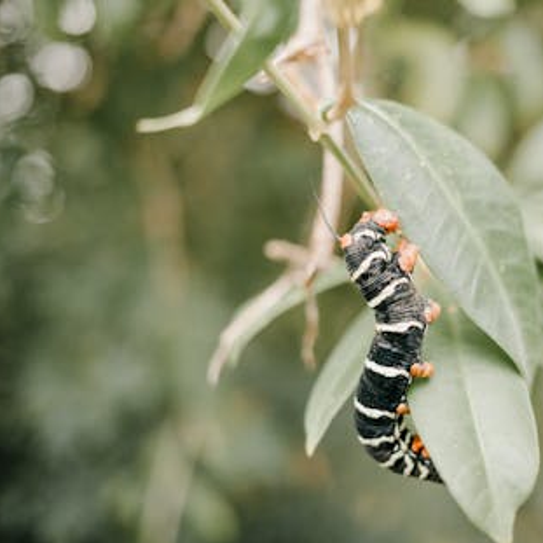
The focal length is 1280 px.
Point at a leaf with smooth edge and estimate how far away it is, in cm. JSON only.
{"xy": [456, 220], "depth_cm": 36.2}
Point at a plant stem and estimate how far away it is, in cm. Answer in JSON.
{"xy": [351, 170], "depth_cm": 36.6}
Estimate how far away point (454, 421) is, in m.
0.356
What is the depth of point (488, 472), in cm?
34.3
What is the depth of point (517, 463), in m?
0.346
